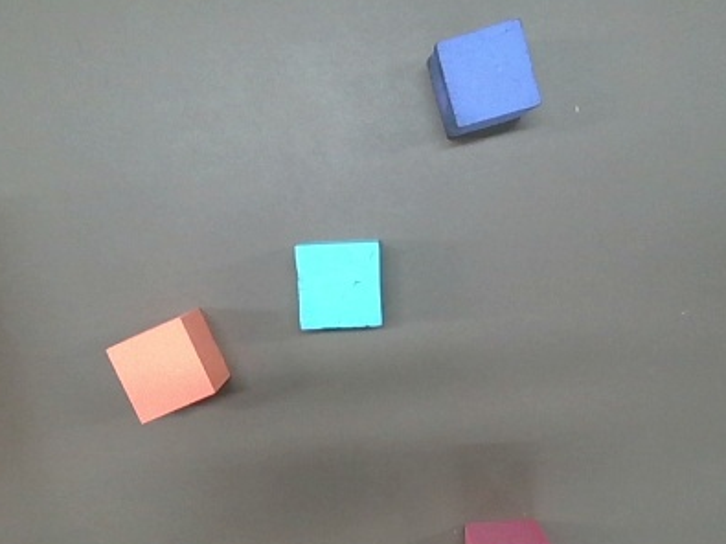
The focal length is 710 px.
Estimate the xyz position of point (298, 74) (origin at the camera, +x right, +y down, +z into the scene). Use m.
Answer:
(-0.048, -0.148, 0.543)

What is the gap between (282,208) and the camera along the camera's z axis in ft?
1.807

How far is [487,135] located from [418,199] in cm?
7.1

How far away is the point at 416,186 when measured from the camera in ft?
1.806

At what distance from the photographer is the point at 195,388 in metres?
0.497

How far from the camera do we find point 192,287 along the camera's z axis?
555 millimetres

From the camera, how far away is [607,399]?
1.852 ft

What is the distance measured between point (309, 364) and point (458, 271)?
0.138 m

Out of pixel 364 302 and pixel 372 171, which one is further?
pixel 372 171

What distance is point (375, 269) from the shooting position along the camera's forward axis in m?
0.497

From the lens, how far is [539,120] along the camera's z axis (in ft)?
1.796

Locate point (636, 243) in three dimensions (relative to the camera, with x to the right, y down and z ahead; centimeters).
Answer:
(21.1, -2.2, 55.5)

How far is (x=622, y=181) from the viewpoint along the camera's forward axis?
552mm

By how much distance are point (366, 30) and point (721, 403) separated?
40.2 cm

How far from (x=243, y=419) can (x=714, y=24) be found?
0.468 m

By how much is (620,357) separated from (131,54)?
0.443 metres

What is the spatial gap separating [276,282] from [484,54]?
0.735ft

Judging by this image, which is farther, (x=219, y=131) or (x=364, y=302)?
(x=219, y=131)

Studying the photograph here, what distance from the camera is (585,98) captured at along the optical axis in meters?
0.547

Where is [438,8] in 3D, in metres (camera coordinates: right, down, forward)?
(0.056, -0.195, 0.540)
